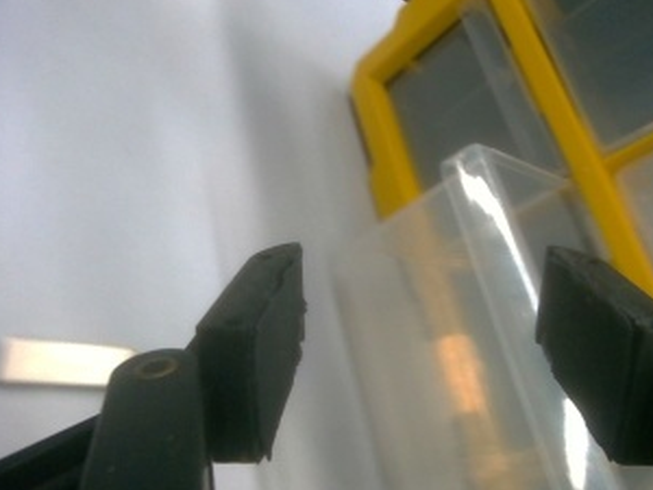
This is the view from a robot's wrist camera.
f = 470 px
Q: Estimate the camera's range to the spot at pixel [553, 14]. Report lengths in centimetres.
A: 22.4 cm.
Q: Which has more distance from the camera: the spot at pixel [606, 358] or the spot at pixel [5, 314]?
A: The spot at pixel [5, 314].
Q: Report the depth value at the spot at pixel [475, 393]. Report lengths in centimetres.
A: 15.5 cm.
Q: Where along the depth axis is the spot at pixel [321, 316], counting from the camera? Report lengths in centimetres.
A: 21.8 cm.
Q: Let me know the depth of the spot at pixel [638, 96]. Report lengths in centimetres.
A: 19.3 cm.
